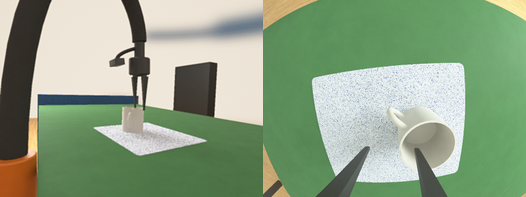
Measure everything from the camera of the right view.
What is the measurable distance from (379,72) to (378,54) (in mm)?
37

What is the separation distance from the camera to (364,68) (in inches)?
9.72

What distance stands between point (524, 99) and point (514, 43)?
186 mm

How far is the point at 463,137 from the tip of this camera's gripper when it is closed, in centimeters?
20.4

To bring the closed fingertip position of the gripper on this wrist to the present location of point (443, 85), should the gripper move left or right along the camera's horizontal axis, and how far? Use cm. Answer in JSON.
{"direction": "right", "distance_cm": 10.8}

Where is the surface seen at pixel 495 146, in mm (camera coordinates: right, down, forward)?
(312, 148, 273)

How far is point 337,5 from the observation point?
0.224 meters

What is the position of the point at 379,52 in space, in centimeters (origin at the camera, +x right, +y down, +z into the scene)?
(-3.1, -9.4, 24.2)

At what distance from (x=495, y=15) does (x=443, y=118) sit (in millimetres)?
345

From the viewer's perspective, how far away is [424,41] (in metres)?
0.237

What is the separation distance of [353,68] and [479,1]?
39.0 centimetres

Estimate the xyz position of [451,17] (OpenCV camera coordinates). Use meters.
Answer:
(0.133, -0.190, 0.227)

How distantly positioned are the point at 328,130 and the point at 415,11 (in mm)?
344

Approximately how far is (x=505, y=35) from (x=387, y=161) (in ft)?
1.592

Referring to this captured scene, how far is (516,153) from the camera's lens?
28.1 centimetres

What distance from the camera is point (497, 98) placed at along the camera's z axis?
0.252 metres

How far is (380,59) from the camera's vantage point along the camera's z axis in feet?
0.801

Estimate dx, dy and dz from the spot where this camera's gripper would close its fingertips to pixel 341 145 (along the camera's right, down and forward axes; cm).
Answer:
(-12.8, 4.5, 10.4)

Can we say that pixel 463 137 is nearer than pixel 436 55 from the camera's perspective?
No

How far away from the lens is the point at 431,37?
236 mm

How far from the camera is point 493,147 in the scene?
0.273 metres

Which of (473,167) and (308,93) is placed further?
(473,167)

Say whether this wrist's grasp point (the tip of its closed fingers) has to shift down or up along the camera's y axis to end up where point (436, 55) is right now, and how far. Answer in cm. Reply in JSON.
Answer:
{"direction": "up", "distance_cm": 16.3}

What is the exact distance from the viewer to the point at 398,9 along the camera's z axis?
0.227 m

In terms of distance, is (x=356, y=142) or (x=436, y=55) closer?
(x=436, y=55)
